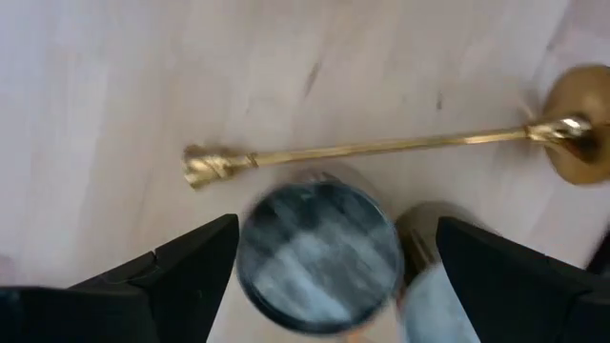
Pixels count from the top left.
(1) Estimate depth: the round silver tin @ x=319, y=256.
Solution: 146 millimeters
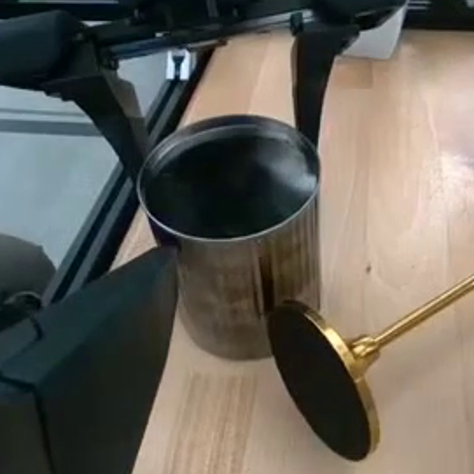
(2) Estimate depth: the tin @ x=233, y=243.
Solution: 207 millimeters
